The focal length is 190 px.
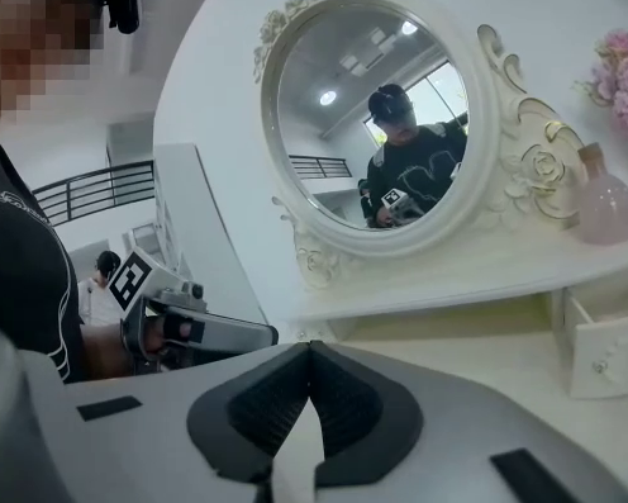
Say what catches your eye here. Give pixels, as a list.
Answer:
- round mirror [377, 114]
- small vanity drawer [627, 332]
- pink vase [604, 199]

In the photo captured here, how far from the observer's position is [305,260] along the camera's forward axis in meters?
0.54

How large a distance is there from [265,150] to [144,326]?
1.703 feet

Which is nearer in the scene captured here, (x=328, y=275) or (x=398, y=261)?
(x=398, y=261)

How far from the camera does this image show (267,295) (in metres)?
0.88

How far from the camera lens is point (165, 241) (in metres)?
1.35

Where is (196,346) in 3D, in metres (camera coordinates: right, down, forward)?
(-0.103, 0.085, 0.145)

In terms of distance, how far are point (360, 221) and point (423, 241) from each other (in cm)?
16.3

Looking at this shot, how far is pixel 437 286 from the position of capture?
0.866 ft

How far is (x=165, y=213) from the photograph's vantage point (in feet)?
3.12

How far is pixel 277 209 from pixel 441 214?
0.47 m

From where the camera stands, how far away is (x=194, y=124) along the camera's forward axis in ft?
2.99

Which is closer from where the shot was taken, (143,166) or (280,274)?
(280,274)

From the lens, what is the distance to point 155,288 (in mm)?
157

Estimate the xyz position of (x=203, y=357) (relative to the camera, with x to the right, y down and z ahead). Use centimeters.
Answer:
(-11.6, 11.3, 17.0)

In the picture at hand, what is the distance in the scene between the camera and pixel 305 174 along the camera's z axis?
1.662ft

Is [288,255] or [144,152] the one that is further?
[144,152]

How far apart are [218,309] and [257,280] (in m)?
0.24
